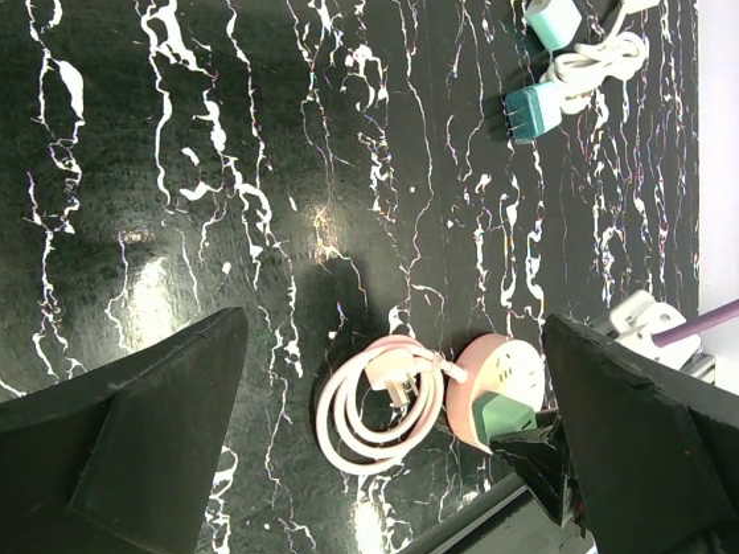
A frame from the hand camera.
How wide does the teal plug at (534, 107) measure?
51 millimetres.

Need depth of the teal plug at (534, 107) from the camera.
443 millimetres.

